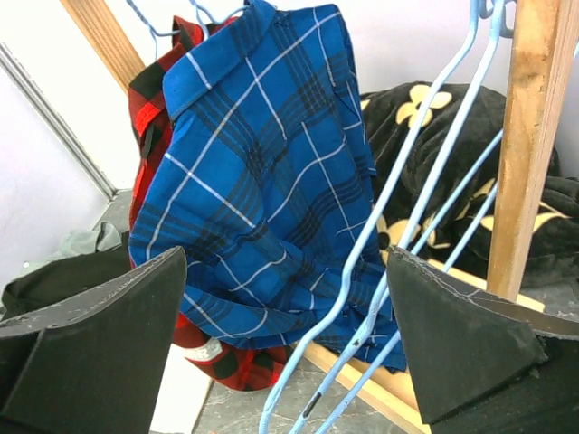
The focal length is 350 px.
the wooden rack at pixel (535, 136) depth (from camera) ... 7.0 in
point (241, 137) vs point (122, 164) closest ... Point (241, 137)
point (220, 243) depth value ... 14.5 in
